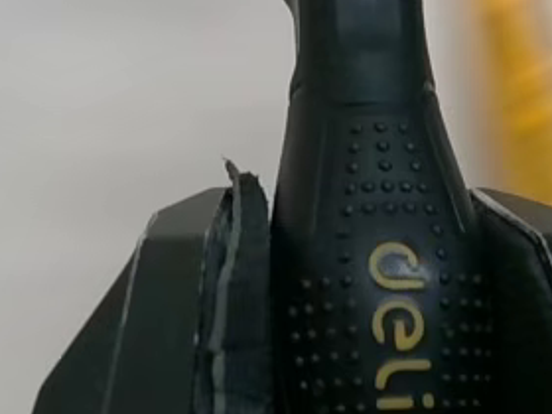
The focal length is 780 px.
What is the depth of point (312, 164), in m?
0.085
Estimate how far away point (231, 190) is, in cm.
8.5
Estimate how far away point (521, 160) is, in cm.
16.6
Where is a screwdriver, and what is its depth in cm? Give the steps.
Position in the image: (377, 265)
Endpoints: (275, 217), (474, 214)
Size in the image = sqrt((474 - 275)^2 + (217 - 214)^2) = 199 px
True size: about 2.1 cm
Distance from the camera = focal length * true size / size in the image = 780 * 2.1 / 199 = 8.2 cm
